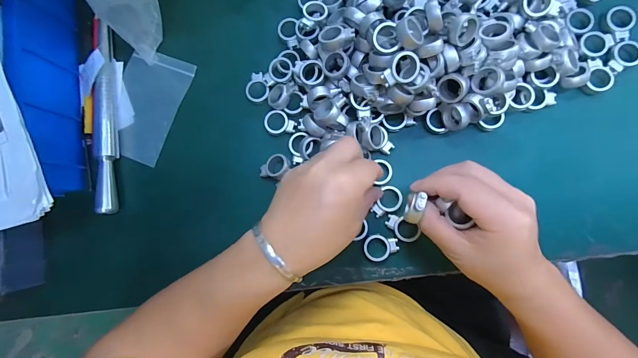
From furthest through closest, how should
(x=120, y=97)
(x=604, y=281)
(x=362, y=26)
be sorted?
(x=604, y=281) → (x=120, y=97) → (x=362, y=26)

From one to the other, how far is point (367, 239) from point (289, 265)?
110mm

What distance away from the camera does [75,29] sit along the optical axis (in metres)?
0.363

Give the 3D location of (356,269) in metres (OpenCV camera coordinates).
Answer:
(0.039, 0.093, 0.323)

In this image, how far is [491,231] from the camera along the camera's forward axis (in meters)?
0.218

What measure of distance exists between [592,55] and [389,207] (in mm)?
249

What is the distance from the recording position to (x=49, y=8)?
32.9 centimetres

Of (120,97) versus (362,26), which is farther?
(120,97)

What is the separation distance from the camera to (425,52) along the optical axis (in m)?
0.277

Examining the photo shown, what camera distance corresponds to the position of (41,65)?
0.315 m

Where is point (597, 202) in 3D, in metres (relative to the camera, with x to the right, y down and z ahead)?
(0.276, 0.023, 0.315)

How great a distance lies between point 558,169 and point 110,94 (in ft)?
1.601

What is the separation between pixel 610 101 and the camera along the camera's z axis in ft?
1.054

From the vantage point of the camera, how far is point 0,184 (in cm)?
26.4

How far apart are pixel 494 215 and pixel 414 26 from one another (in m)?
0.170

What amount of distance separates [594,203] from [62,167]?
543 millimetres

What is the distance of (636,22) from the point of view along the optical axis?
1.022ft

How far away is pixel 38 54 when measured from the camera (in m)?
0.313

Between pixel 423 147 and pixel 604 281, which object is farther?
pixel 604 281

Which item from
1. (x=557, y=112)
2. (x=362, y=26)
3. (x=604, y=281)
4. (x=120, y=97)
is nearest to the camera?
(x=362, y=26)

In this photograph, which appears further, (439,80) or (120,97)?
(120,97)

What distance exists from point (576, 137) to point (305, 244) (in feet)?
0.992

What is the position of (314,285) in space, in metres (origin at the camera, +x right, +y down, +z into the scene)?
(-0.005, 0.109, 0.323)
